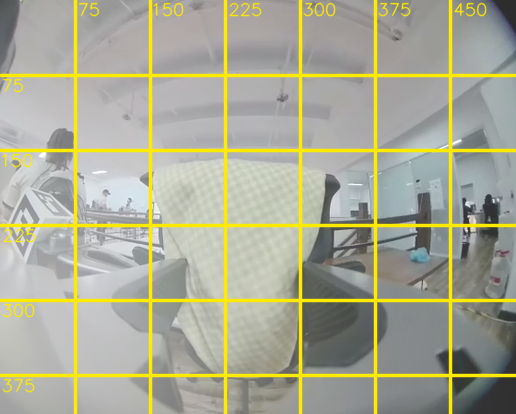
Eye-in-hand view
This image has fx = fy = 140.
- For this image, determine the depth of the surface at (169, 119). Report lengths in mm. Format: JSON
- {"estimate_mm": 2960}
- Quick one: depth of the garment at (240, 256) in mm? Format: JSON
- {"estimate_mm": 80}
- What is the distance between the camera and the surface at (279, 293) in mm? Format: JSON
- {"estimate_mm": 82}
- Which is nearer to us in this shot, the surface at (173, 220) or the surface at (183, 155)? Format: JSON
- {"estimate": "surface at (173, 220)"}
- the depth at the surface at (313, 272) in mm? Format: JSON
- {"estimate_mm": 74}
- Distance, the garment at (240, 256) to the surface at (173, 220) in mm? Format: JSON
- {"estimate_mm": 53}
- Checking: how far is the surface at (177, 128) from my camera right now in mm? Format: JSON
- {"estimate_mm": 3357}
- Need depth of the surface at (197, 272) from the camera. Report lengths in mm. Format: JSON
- {"estimate_mm": 78}
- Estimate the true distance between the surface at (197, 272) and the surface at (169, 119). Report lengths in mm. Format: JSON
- {"estimate_mm": 4461}
